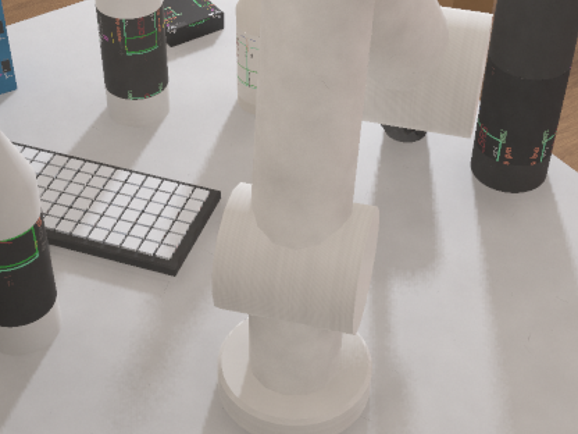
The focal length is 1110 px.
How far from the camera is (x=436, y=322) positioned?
109.9 cm

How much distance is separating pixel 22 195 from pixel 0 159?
38 mm

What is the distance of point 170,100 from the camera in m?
1.363

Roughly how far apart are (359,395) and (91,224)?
36.1 cm

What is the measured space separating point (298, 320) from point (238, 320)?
20.3 centimetres

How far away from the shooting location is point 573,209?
1.227m

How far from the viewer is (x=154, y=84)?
129.3cm

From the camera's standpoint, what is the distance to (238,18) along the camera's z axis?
1274mm

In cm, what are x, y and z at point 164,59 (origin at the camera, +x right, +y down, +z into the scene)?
(-14.5, -18.4, 129.1)

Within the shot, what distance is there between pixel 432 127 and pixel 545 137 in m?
0.290

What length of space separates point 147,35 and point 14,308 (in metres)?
0.379

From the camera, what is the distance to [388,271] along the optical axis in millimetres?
1150

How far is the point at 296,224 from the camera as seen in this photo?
86.1 cm

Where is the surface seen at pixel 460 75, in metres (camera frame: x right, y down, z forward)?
(0.142, -0.116, 0.913)

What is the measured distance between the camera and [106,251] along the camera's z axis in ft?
3.765

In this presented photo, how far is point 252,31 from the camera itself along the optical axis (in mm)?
1267

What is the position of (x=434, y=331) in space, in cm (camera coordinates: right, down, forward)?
(14.3, 11.3, 108.9)
